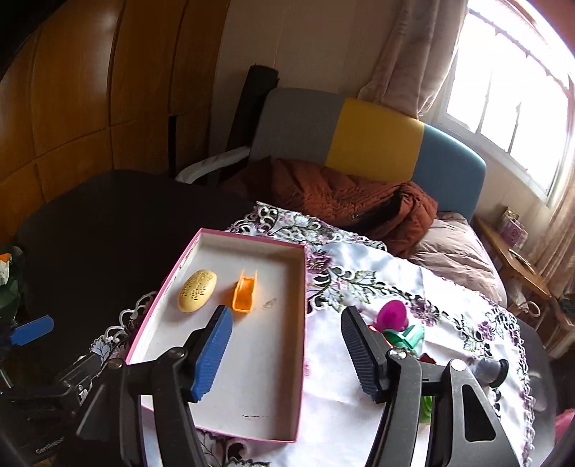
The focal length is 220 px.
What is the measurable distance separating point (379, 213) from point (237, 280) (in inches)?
20.66

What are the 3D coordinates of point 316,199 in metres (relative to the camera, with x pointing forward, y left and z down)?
(0.695, -0.098, -0.168)

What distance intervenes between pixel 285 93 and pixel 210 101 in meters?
0.64

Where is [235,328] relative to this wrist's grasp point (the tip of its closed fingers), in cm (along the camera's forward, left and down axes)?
(13.8, 6.6, 6.2)

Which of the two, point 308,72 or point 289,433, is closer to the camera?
point 289,433

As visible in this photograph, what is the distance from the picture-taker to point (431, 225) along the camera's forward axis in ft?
2.12

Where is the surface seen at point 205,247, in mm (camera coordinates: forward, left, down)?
(376, 144, -7)

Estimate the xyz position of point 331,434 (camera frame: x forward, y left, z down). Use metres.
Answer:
(0.178, -0.050, 0.203)

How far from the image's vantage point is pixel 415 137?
743 mm

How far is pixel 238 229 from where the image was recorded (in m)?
0.43

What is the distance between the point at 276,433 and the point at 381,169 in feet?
3.12

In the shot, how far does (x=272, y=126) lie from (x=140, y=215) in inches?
30.12

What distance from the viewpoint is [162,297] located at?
258 mm

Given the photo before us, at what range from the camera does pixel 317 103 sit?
837 millimetres

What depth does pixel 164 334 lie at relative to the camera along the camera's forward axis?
236 millimetres

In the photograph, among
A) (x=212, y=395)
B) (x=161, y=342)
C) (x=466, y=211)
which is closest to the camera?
(x=212, y=395)

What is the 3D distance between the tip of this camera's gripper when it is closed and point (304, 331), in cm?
13.2

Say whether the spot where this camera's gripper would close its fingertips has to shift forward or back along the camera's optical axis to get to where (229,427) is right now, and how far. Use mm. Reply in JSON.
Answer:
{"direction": "forward", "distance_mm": 40}

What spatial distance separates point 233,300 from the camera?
0.28m

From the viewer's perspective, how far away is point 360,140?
0.82 metres

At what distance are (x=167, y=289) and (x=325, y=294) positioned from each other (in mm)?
238

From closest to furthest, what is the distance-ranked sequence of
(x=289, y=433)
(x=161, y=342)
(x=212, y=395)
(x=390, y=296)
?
(x=289, y=433) → (x=212, y=395) → (x=161, y=342) → (x=390, y=296)

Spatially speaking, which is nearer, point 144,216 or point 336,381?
point 336,381

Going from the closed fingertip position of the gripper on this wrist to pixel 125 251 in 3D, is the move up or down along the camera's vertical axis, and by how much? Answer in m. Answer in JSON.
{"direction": "up", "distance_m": 0.036}

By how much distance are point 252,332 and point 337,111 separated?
95.0 cm

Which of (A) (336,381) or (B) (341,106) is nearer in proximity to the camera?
(A) (336,381)

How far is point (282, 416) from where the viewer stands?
0.616 ft
